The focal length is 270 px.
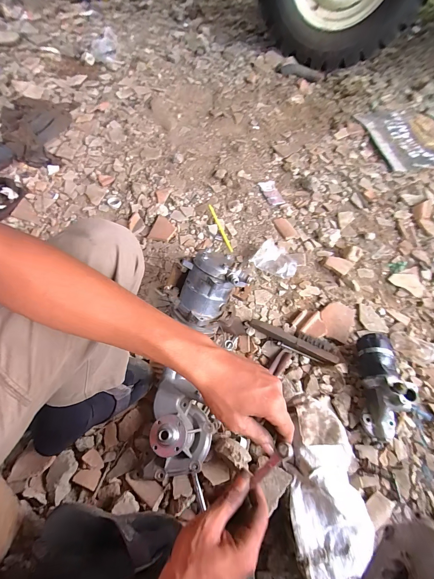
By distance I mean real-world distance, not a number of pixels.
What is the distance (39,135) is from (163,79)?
0.678 meters

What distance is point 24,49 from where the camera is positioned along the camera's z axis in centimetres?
141.3

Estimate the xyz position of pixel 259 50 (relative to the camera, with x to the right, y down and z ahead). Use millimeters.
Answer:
(237, -1324, 1496)

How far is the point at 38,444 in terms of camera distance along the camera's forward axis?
529 millimetres

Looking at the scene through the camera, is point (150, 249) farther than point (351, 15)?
No

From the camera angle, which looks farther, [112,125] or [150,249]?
[112,125]

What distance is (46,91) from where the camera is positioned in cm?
123.1

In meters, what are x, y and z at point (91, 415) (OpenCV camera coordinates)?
(-0.259, 0.259, 0.556)

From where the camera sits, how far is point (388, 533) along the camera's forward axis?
14.40 inches

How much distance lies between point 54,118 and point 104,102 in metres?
0.227

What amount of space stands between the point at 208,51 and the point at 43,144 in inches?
43.11

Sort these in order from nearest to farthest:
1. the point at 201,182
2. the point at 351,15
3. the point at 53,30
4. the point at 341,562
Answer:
the point at 341,562
the point at 201,182
the point at 351,15
the point at 53,30

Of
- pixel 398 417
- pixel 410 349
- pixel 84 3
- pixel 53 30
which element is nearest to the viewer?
pixel 398 417

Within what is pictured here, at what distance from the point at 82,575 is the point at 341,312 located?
0.772 meters

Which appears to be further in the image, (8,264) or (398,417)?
(398,417)

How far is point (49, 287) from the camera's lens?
253mm

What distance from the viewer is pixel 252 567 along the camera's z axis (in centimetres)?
26.2

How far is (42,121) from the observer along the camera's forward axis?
3.568 feet

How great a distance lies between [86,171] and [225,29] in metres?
1.506

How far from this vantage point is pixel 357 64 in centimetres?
142.8

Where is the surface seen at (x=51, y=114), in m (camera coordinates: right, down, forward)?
(-0.678, -0.715, 1.106)

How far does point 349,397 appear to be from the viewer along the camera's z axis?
66.1cm

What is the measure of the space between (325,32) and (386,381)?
5.308 feet
